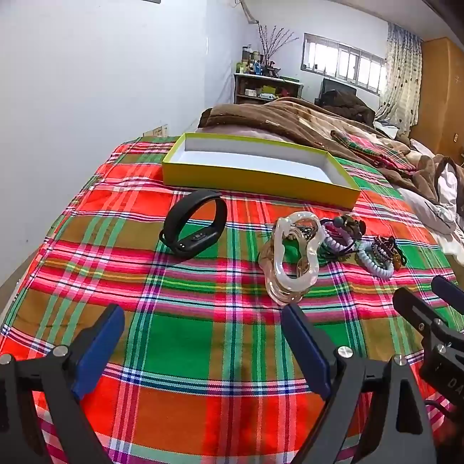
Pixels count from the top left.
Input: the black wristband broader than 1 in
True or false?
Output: True
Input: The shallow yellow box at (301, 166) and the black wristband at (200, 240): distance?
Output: Approximately 10.7 in
